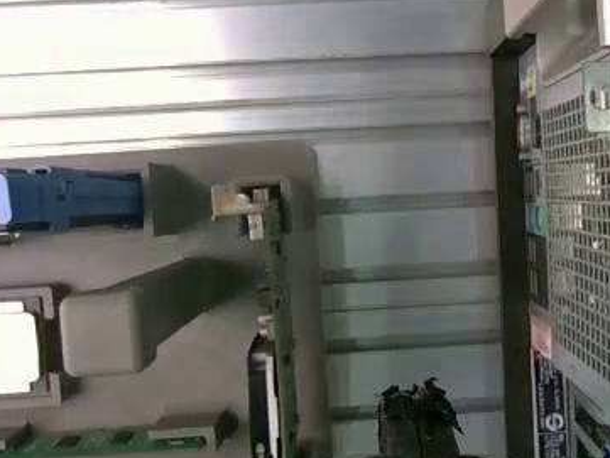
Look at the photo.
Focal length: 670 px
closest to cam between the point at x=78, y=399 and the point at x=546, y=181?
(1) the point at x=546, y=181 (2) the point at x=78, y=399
(1)
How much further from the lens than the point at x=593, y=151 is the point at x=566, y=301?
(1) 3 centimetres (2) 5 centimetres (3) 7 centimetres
(2)
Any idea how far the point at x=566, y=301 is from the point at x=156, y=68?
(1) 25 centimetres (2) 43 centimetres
(1)
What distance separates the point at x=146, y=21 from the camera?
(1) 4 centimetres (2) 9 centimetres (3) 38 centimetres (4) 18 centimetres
(3)
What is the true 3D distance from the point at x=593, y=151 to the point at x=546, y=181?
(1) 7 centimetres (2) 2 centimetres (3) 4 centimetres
(1)
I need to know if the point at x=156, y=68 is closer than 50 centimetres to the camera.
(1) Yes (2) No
(1)
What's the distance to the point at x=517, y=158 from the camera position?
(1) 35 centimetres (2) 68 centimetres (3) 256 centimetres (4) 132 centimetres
(1)
